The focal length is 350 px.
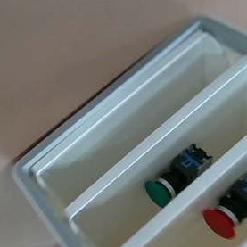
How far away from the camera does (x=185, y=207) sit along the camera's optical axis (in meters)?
0.31

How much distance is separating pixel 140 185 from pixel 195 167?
6.5 centimetres

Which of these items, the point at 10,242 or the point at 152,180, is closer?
the point at 152,180

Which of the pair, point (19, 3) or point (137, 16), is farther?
point (137, 16)

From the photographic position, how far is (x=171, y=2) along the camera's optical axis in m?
0.39

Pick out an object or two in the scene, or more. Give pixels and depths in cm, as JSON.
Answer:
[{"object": "green-capped button", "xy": [170, 183], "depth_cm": 38.9}, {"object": "red-capped button", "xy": [231, 206], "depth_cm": 37.3}]

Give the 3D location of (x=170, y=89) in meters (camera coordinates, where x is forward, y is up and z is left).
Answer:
(0.414, 0.038, -0.054)

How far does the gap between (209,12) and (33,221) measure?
13.97 inches

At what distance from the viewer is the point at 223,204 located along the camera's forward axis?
373mm

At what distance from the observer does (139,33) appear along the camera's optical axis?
382 millimetres

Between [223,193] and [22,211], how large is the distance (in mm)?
249

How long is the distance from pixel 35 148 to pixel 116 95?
0.11 meters

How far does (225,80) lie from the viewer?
0.36 meters

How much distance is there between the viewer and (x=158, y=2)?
0.37 m

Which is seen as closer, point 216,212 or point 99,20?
point 99,20

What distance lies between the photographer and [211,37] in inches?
15.90

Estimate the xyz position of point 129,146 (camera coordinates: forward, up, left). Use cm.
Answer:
(42.2, -2.9, -0.7)

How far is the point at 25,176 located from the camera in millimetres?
356
